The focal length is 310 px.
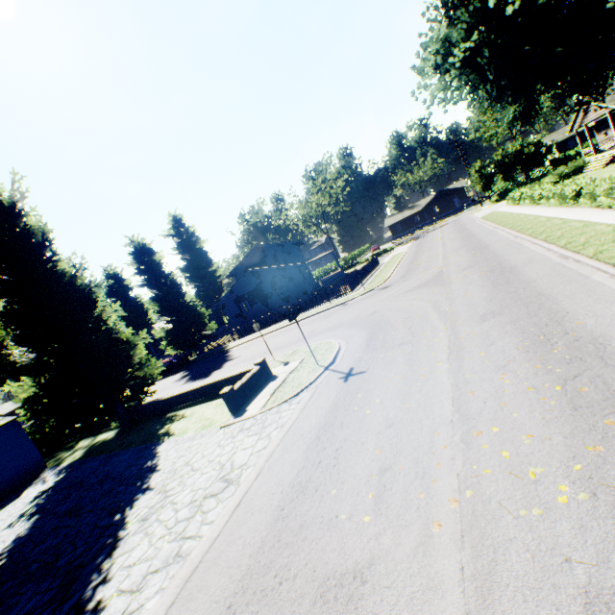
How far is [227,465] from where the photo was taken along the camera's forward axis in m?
8.12

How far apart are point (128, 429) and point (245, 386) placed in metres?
10.2

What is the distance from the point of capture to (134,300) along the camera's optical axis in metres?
59.7

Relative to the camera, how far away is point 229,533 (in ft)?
18.7

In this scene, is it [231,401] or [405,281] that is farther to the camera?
[405,281]

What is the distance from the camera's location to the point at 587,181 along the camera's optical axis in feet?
60.0

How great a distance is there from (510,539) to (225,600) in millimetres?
3956

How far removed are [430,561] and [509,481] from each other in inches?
59.7

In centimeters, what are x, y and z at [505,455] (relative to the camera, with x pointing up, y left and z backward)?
(-220, -294, -455)

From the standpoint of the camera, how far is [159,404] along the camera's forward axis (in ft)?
58.0

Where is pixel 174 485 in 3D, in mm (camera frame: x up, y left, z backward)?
(-4927, 3679, -8500)

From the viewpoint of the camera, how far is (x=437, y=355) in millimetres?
8609

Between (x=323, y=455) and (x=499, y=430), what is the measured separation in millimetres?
3419

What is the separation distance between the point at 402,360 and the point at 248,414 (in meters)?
5.59

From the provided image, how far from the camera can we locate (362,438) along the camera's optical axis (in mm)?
6551

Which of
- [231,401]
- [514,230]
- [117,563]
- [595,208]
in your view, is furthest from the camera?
[514,230]

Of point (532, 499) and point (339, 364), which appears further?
point (339, 364)

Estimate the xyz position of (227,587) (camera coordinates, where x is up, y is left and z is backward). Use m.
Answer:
(-4.21, 1.21, -4.62)

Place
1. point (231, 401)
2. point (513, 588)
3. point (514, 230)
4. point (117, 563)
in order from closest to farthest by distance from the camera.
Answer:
point (513, 588)
point (117, 563)
point (231, 401)
point (514, 230)

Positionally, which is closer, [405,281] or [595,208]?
[595,208]

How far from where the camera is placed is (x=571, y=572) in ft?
9.84

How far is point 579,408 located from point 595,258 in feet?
24.9

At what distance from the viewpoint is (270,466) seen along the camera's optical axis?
7160mm
